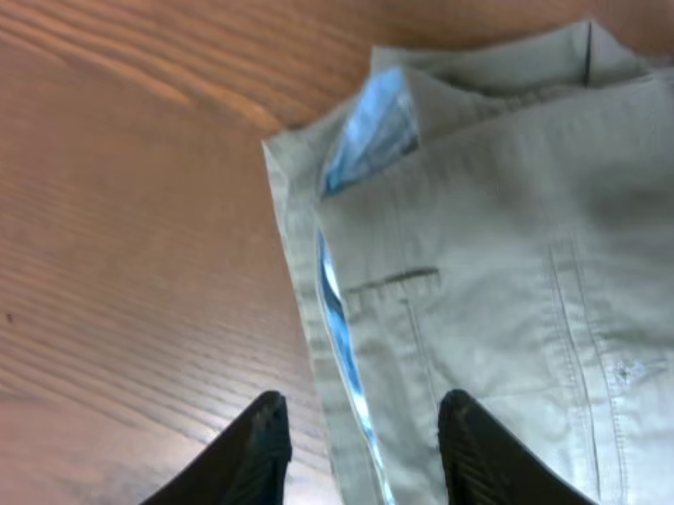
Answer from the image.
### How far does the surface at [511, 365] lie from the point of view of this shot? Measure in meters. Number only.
0.242

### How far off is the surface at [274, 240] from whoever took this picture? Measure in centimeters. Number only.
26.0

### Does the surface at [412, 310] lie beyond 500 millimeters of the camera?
no

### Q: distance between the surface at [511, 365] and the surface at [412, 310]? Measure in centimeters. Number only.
6.2

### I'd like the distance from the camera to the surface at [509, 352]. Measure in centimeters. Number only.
24.2

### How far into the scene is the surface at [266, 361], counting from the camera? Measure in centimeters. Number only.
25.4

